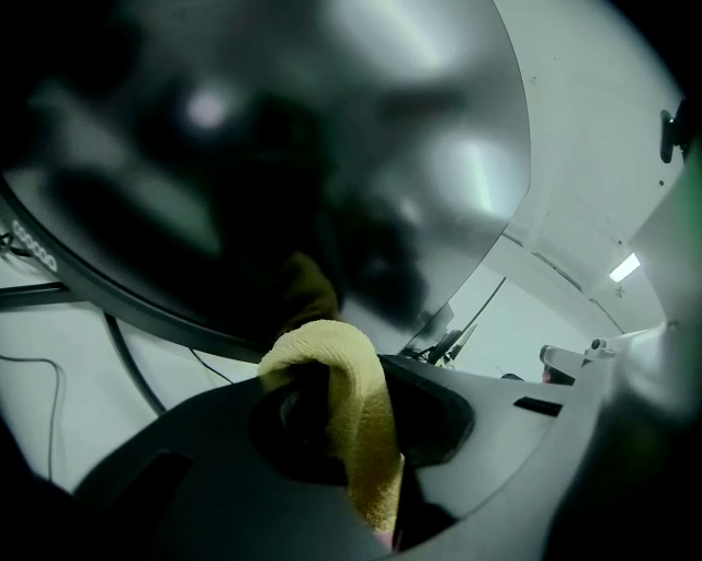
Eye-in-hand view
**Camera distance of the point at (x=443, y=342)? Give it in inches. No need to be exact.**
19 in from the camera.

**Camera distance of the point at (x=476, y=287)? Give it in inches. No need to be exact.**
107 in from the camera.

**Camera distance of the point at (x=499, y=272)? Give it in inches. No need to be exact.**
101 in from the camera.

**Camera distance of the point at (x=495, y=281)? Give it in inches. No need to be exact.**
101 in from the camera.

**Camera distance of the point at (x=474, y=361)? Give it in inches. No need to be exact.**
90 in from the camera.

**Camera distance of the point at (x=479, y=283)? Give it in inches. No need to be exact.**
107 in from the camera.

